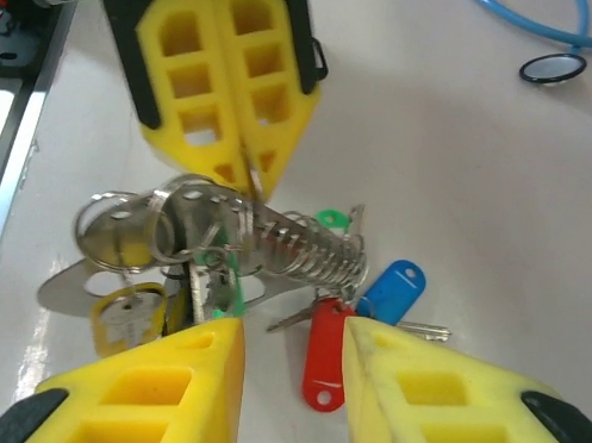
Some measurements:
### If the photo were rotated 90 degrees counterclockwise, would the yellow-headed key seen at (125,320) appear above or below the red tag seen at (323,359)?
below

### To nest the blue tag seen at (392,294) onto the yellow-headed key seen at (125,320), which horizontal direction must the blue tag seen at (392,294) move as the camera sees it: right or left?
left

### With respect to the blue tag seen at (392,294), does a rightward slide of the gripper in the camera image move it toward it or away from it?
toward it

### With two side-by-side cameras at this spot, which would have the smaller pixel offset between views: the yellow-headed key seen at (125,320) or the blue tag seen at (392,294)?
the blue tag

